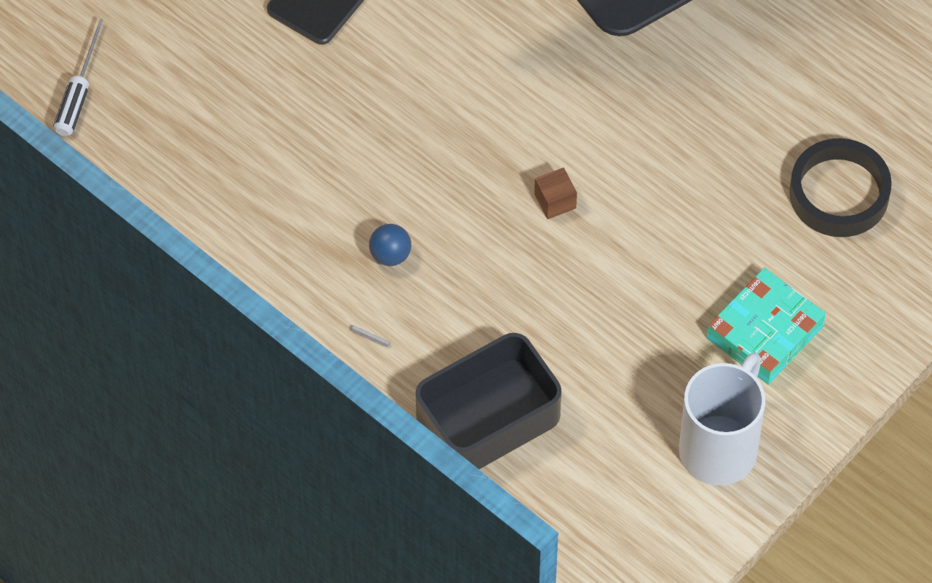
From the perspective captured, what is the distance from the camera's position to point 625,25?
350.7 centimetres

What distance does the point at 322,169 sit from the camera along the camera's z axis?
3441 mm

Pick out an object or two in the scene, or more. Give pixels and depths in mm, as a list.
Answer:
- ball (389, 245): 3359 mm
- screwdriver (74, 97): 3457 mm

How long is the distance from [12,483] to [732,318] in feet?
2.485

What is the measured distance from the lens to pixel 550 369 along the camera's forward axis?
3282 mm

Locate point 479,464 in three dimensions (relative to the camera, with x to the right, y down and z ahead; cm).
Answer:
(1.2, 15.7, 328.0)

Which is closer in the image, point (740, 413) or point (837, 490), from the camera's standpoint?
point (740, 413)

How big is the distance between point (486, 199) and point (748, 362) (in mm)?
334

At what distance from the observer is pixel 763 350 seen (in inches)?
130.53

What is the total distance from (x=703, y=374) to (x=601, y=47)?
426 mm

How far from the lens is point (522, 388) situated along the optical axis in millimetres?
3325

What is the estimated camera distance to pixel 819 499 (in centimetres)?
393.7

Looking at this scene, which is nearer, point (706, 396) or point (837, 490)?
point (706, 396)

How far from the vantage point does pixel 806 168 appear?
3.429 m

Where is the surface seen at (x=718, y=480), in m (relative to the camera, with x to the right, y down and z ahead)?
(0.228, 0.171, 3.271)

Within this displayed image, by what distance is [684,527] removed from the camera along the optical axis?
3.260 m

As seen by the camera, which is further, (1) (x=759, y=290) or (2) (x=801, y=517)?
(2) (x=801, y=517)

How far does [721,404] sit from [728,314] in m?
0.093
